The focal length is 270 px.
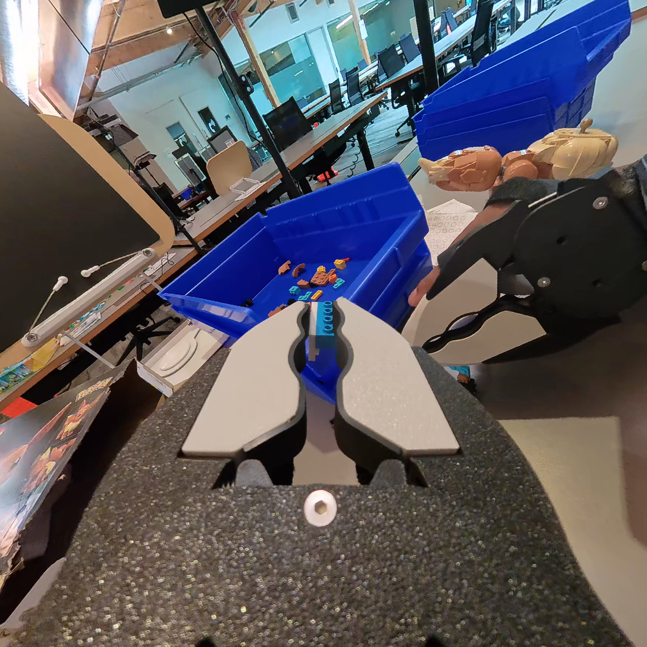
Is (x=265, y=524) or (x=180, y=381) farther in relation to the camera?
(x=180, y=381)

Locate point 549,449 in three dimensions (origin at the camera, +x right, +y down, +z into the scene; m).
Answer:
(0.154, 0.086, 0.185)

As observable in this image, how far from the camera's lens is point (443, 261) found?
191mm

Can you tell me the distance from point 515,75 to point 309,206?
48.5cm

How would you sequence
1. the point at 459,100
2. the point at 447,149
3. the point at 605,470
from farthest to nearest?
the point at 447,149 > the point at 459,100 > the point at 605,470

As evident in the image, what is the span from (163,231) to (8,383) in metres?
1.421

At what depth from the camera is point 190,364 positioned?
0.452m

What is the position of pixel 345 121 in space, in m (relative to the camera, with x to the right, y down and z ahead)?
(0.183, -1.700, 2.288)

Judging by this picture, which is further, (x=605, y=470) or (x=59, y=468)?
(x=59, y=468)

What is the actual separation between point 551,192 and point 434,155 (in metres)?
0.654

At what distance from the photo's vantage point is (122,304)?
1.415 metres

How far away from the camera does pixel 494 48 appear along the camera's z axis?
148.81 inches

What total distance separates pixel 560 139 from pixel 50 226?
67.4 centimetres

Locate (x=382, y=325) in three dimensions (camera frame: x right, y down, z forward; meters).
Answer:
(0.023, 0.001, 0.107)

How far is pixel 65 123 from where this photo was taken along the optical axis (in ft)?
1.344

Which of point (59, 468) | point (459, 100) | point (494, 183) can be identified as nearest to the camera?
point (59, 468)

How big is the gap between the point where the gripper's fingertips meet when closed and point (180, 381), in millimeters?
379

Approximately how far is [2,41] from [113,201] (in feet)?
15.290

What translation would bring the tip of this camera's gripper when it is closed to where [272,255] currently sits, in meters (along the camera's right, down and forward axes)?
(-0.091, -0.112, 0.339)

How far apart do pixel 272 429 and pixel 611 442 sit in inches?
9.06

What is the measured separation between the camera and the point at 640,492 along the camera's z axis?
155mm

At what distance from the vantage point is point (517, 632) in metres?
0.037

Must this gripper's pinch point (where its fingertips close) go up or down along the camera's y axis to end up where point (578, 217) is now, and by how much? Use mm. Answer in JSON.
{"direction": "up", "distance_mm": 44}

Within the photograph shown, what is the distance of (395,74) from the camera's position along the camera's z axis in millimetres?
3487

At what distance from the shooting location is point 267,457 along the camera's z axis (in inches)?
2.70

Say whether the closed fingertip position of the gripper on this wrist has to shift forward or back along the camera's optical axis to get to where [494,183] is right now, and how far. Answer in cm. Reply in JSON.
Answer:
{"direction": "forward", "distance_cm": 20.5}

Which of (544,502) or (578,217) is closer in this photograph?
(544,502)
